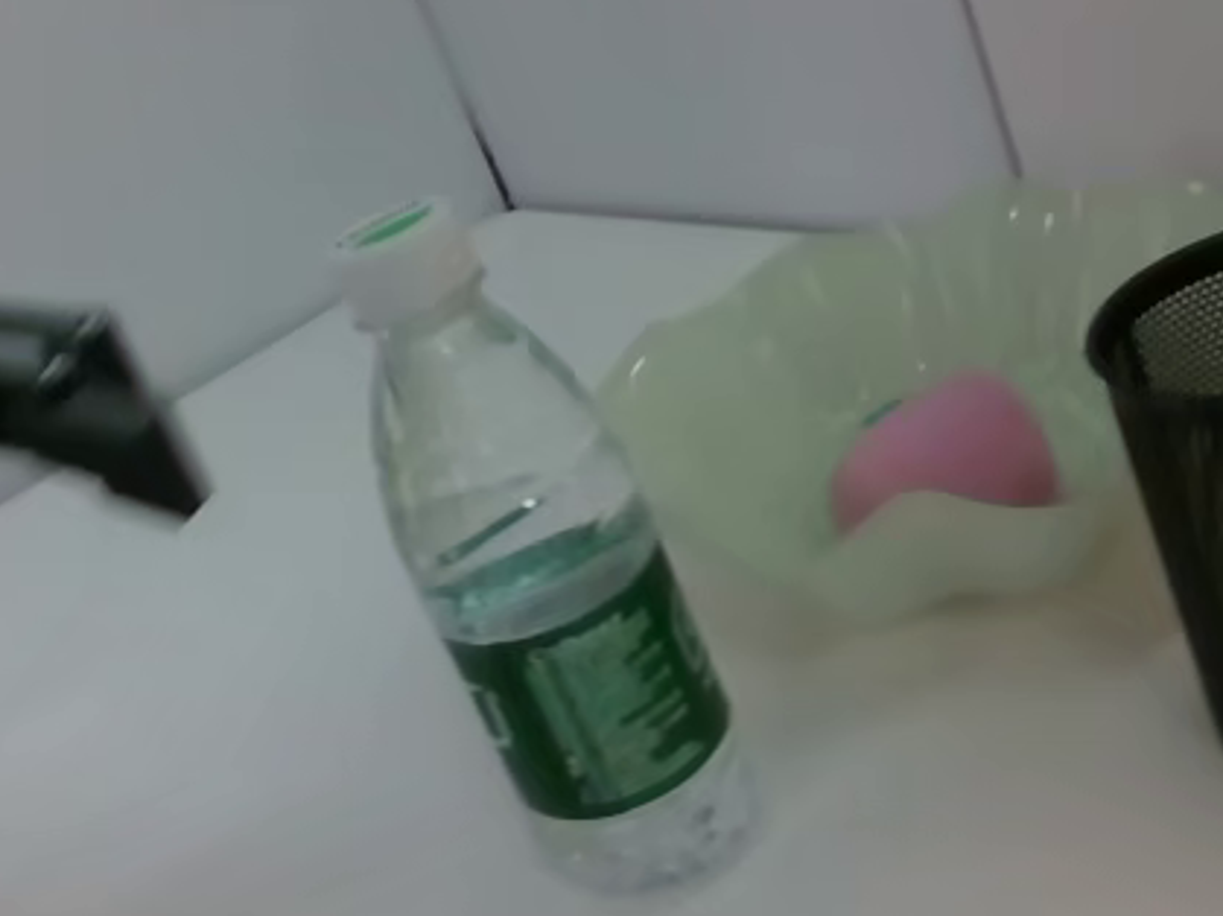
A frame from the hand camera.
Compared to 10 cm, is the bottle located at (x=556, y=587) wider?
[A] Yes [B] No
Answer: [B]
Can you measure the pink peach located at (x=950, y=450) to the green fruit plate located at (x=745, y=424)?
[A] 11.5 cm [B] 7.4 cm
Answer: [A]
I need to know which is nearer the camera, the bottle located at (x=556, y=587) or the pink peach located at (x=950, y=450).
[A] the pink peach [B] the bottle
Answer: [B]
